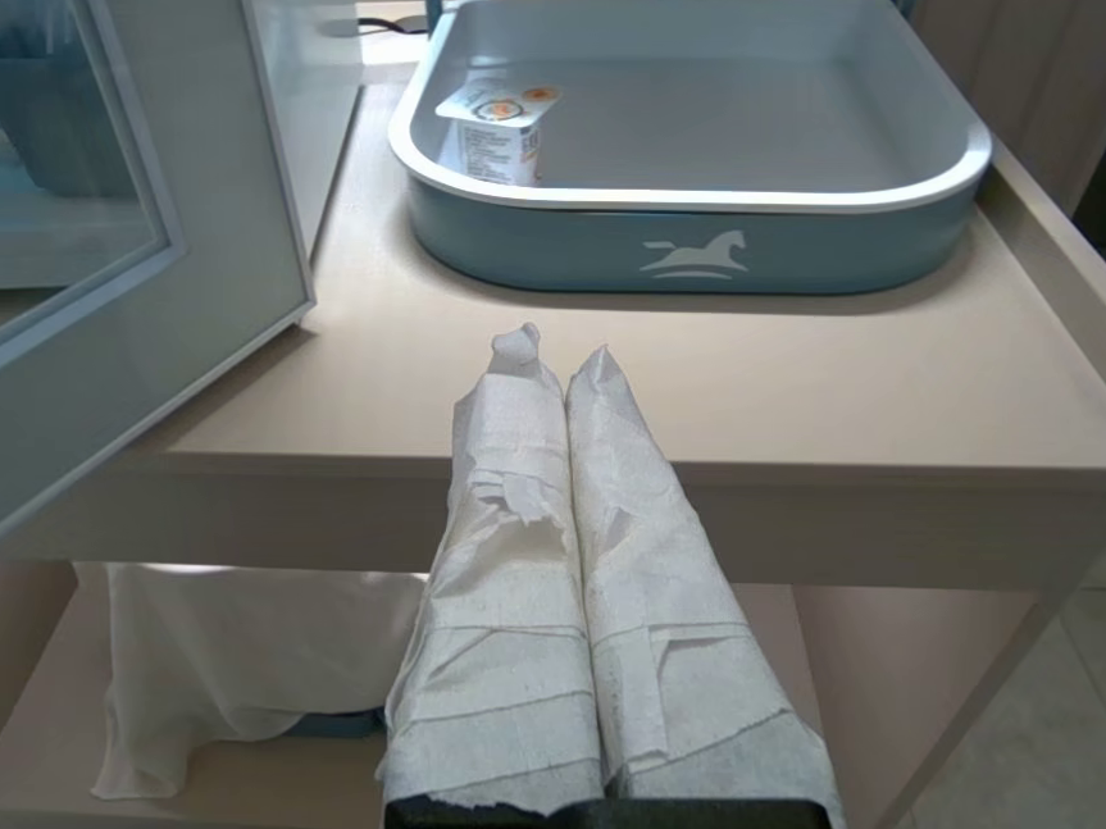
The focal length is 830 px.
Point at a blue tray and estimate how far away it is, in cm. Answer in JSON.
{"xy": [692, 237], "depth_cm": 44.0}
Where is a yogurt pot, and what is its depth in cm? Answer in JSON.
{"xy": [495, 131], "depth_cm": 48.1}
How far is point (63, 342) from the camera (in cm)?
33.3
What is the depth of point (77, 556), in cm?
46.9
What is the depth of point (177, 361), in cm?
38.5
